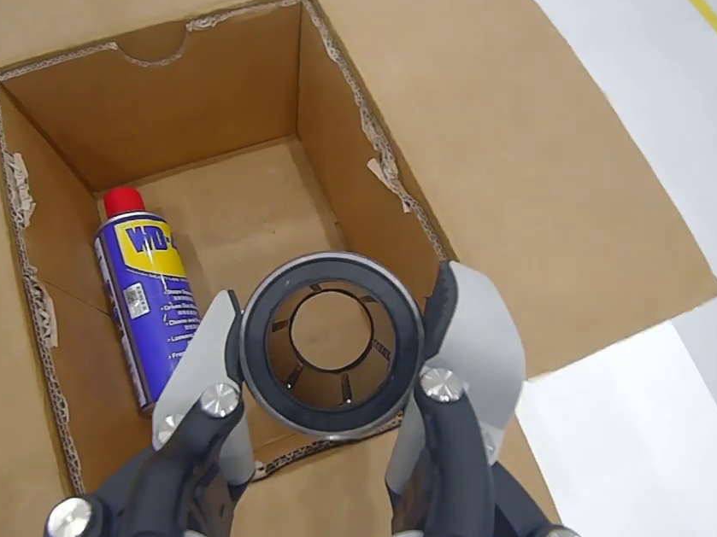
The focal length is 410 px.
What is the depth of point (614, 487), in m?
0.36
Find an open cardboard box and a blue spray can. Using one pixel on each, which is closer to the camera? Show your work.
Open cardboard box: pixel (509, 144), depth ≈ 23.9 cm
Blue spray can: pixel (149, 287), depth ≈ 30.8 cm
Compare the depths: 23.9 < 30.8
Answer: open cardboard box
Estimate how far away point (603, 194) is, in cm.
22.4
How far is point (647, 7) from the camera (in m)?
1.46
